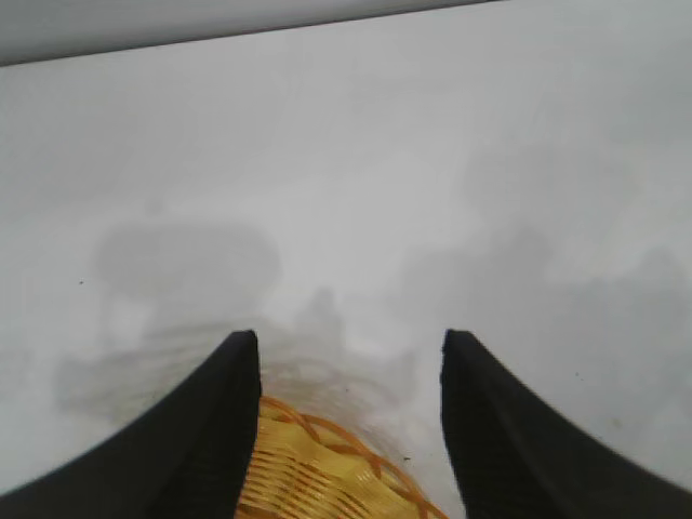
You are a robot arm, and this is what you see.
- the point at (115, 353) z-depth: 10.6 in
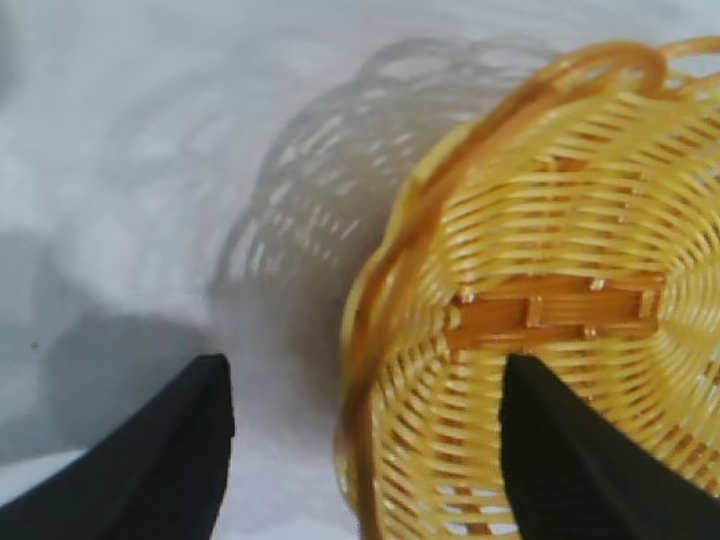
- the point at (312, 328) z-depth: 6.4 in
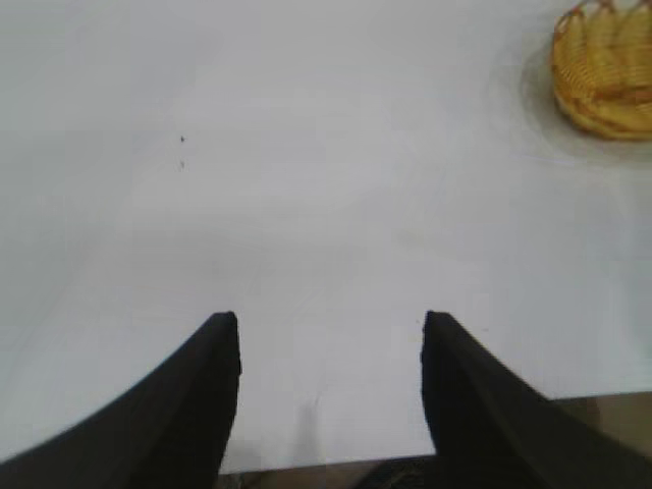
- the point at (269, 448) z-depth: 12.0 in
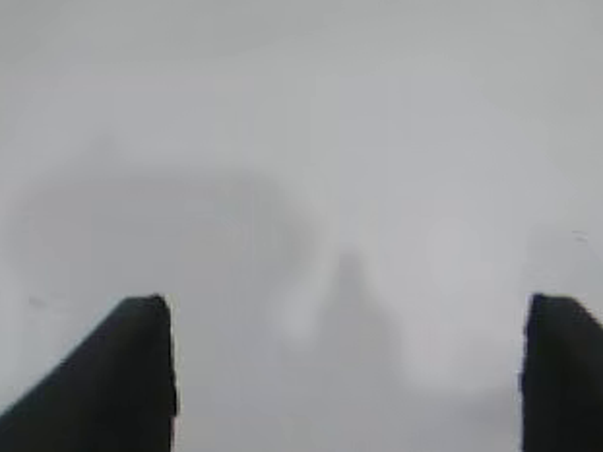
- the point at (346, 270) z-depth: 11.8 in
